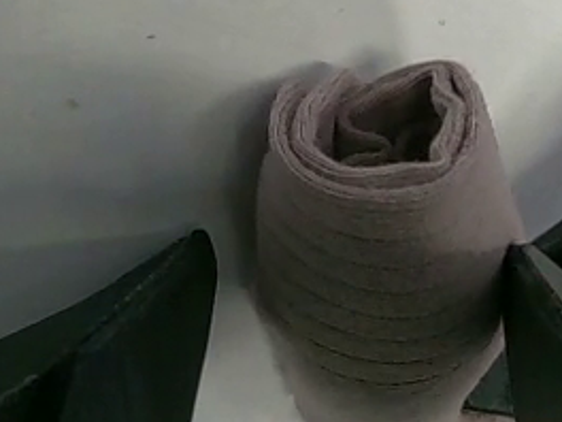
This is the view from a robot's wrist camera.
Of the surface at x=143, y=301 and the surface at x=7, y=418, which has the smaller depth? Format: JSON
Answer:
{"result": "surface at x=7, y=418"}
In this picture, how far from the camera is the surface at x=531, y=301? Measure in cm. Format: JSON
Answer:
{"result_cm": 12.1}
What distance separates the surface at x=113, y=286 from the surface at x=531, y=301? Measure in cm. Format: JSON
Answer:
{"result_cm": 6.0}
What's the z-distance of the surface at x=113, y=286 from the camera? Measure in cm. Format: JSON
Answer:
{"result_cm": 12.1}
